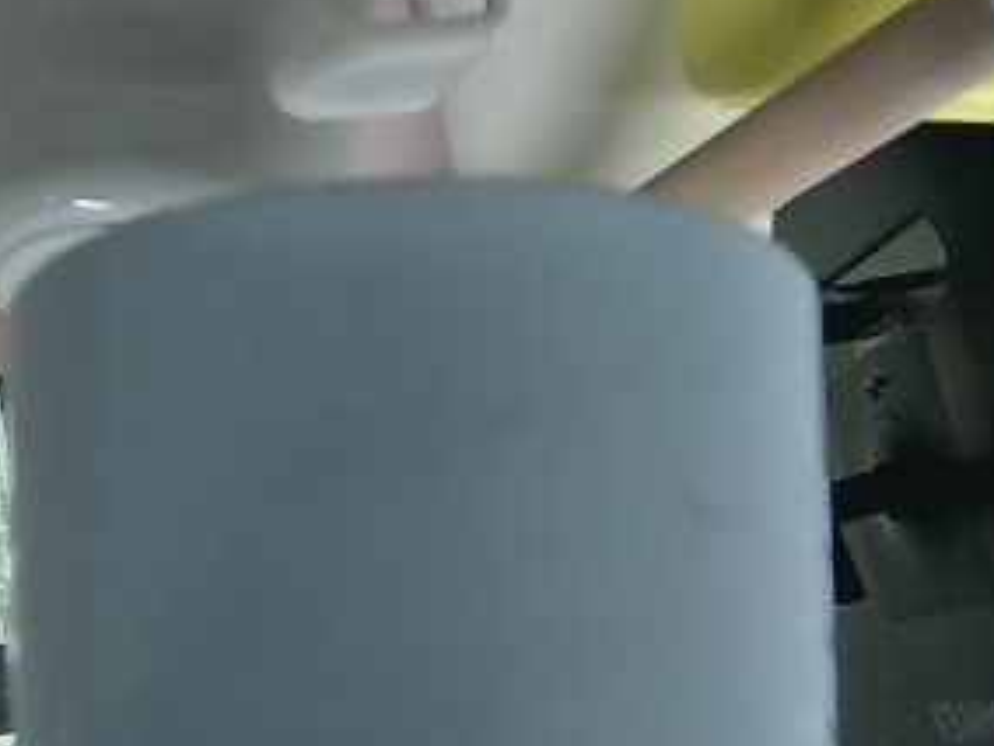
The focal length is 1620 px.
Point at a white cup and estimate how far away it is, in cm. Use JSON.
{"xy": [421, 502], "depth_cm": 10.4}
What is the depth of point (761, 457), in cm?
11.5
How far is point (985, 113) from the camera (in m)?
0.24
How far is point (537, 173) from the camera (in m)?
0.30
